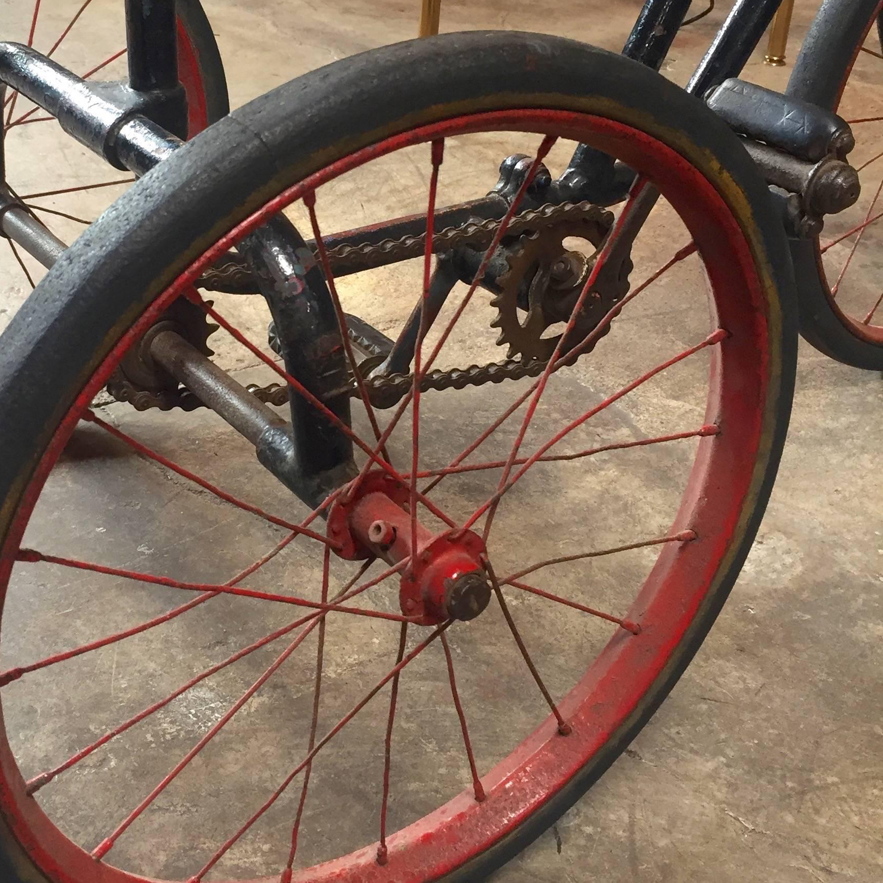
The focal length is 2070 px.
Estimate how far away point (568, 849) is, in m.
1.049
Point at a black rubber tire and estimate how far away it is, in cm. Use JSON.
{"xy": [83, 343], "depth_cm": 86.2}
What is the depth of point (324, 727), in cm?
110.9
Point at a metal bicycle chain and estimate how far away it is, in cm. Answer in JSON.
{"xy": [382, 256], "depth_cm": 104.8}
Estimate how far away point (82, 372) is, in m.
0.864
